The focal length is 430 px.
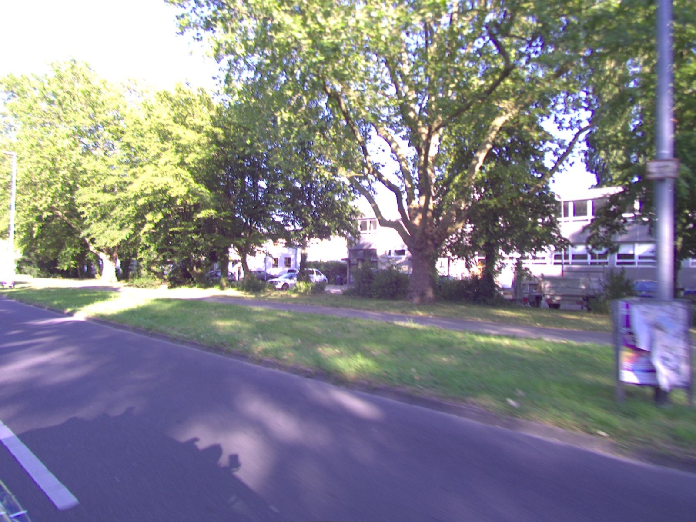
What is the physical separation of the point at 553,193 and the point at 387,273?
8.60 metres

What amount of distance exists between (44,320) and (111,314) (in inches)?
61.3

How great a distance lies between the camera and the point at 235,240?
28452 millimetres

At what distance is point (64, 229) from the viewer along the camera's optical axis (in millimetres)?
44425

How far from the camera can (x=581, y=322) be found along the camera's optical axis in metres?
12.1

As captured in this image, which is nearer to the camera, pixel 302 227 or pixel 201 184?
pixel 201 184

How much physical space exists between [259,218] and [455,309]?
1894 centimetres

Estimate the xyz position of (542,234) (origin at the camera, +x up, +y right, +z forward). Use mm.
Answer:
(1145, 8501, 19443)

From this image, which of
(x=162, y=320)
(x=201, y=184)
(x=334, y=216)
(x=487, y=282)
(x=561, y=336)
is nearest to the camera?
(x=561, y=336)

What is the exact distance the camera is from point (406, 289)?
21508 mm

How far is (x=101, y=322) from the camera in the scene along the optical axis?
34.6 ft

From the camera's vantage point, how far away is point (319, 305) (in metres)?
15.8

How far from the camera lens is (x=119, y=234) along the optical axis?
27.9 meters

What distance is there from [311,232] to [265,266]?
3294 centimetres

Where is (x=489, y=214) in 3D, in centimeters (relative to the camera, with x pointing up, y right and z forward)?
(197, 618, 1935)

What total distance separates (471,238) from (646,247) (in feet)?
62.7

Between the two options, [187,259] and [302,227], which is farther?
[187,259]

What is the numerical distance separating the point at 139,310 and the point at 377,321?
6771 mm

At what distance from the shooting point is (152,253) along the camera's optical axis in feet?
110

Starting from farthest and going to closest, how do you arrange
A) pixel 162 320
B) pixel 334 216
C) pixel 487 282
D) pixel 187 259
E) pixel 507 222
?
pixel 187 259, pixel 334 216, pixel 507 222, pixel 487 282, pixel 162 320

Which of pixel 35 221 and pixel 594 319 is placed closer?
pixel 594 319

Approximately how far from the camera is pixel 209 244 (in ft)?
96.3

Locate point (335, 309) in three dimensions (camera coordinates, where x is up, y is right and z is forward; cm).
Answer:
(-158, -44, 1447)
